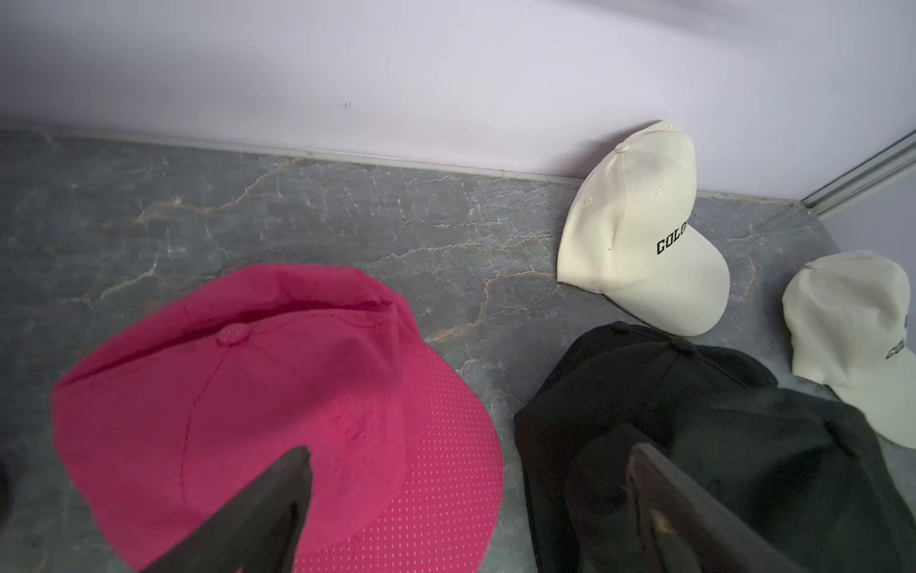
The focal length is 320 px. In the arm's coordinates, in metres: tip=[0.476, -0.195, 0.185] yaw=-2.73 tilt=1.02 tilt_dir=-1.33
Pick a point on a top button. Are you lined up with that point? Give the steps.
Top button: at (233, 333)
Where the gripper would land if lowered vertically: (406, 475)
Error right in the image ~ -0.114 m
Error up in the image ~ 0.069 m
Image right, in the arm's axes = (cos(yaw), sin(yaw)) = (cos(-2.73), sin(-2.73)) = (-0.916, -0.400)
Image up, in the arm's axes = (-sin(yaw), cos(yaw)) = (0.400, -0.916)
Move = error right * image right + error up * image up = -0.114 * (-0.916, -0.400) + 0.069 * (0.400, -0.916) = (0.132, -0.018) m
Goal = tip + move = (0.476, -0.195) + (0.132, -0.018) = (0.608, -0.213) m
Distance to move = sqrt(0.132**2 + (-0.018)**2) = 0.133 m
Lined up (within 0.02 m)? 0.133 >= 0.02, so no
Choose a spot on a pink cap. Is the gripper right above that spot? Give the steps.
Pink cap: at (287, 356)
Where the gripper would land if lowered vertically: (406, 475)
Error right in the image ~ -0.081 m
Error up in the image ~ 0.058 m
Image right, in the arm's axes = (cos(yaw), sin(yaw)) = (cos(-2.73), sin(-2.73)) = (-0.916, -0.400)
Image up, in the arm's axes = (-sin(yaw), cos(yaw)) = (0.400, -0.916)
Move = error right * image right + error up * image up = -0.081 * (-0.916, -0.400) + 0.058 * (0.400, -0.916) = (0.097, -0.021) m
Goal = tip + move = (0.476, -0.195) + (0.097, -0.021) = (0.573, -0.216) m
Distance to move = sqrt(0.097**2 + (-0.021)**2) = 0.099 m
Lined up (within 0.02 m)? 0.099 >= 0.02, so no
